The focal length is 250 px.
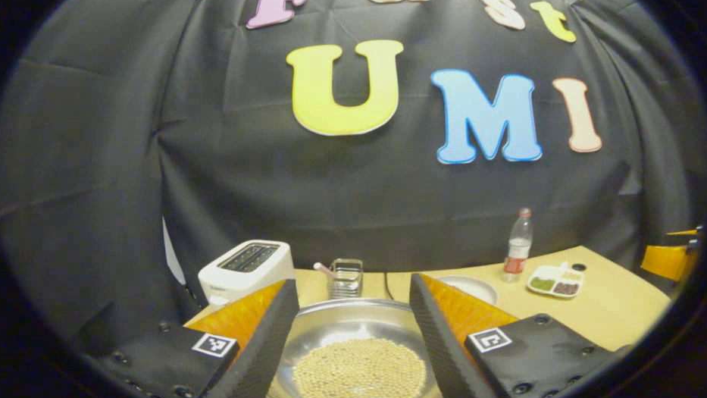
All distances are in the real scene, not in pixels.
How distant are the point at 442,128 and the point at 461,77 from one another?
202mm

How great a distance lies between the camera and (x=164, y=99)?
0.65 meters

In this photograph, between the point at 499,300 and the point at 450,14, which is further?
the point at 450,14

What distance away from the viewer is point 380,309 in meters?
0.35

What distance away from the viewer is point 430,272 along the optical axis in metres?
0.71

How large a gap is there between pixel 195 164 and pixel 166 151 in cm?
16.9

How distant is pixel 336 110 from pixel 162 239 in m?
0.79

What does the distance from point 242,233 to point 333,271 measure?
350 mm

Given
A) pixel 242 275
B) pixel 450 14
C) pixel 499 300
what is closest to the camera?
pixel 242 275

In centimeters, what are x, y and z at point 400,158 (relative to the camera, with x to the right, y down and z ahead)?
(13.4, -12.7, 66.6)

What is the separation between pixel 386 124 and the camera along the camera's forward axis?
642 millimetres

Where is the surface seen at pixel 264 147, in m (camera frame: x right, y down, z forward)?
(-0.265, -0.171, 0.673)

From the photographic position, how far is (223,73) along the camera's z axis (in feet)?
2.09

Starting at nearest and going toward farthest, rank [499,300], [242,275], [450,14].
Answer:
[242,275]
[499,300]
[450,14]

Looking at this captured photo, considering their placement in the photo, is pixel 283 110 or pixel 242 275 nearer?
pixel 242 275

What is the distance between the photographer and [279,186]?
0.70 meters

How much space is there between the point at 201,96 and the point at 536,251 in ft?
4.42

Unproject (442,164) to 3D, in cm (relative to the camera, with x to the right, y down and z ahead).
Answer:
(25.7, -10.7, 66.1)

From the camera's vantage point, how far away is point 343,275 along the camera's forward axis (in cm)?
56.8

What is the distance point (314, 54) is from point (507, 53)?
0.67m

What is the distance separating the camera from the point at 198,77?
2.097 ft

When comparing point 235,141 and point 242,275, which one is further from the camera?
point 235,141

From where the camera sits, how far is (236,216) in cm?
72.8
